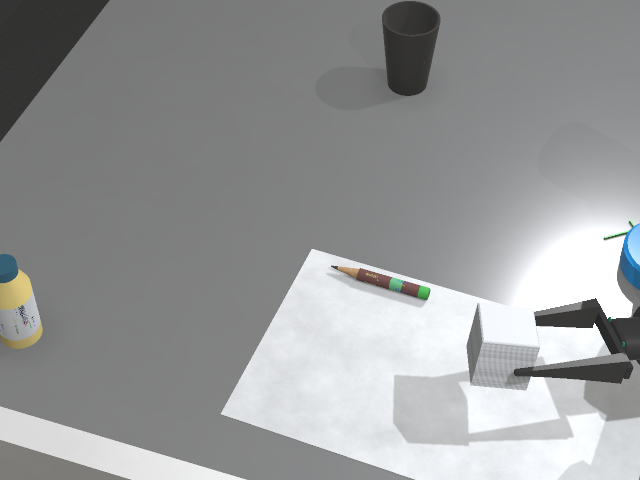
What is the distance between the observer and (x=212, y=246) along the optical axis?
1.474 metres

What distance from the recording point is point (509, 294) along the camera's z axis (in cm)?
142.1

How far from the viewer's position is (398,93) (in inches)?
65.54

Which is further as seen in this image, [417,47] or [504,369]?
[417,47]

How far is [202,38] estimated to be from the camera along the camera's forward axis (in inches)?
68.96

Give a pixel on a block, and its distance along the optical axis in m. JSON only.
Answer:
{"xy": [501, 346], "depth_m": 1.113}

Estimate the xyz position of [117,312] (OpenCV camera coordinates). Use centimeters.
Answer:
(-23.1, 8.3, 140.4)

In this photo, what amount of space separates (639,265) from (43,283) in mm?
688

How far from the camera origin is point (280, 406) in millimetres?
1313

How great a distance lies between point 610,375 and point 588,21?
2.564 feet

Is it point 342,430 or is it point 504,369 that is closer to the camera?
point 504,369

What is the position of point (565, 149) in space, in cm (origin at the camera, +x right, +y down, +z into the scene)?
(31.7, -11.7, 159.0)

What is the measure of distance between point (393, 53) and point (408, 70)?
0.104 ft

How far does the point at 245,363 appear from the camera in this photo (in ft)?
4.440

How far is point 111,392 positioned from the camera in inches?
52.25

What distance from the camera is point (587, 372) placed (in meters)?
1.136

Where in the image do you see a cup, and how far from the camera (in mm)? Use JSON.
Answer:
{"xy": [409, 49], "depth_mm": 1595}

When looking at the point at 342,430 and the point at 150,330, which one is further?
the point at 150,330

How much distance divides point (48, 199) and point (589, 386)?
0.692 metres
